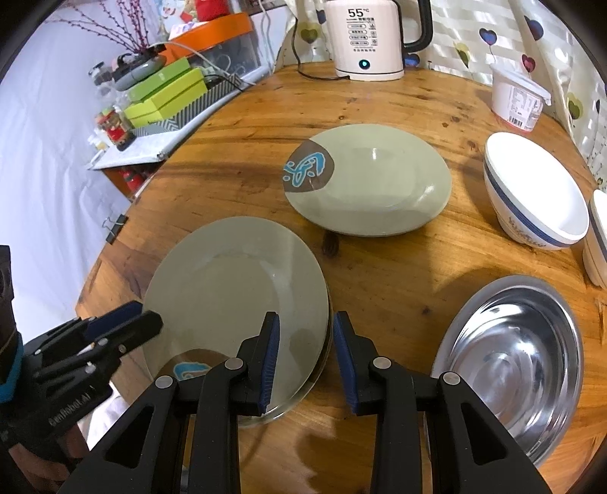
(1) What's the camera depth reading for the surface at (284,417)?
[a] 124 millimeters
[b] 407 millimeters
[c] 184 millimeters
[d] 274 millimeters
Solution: a
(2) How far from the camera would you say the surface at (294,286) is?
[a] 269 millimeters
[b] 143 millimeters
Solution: b
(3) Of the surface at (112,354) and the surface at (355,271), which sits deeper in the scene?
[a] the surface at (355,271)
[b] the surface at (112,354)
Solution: a
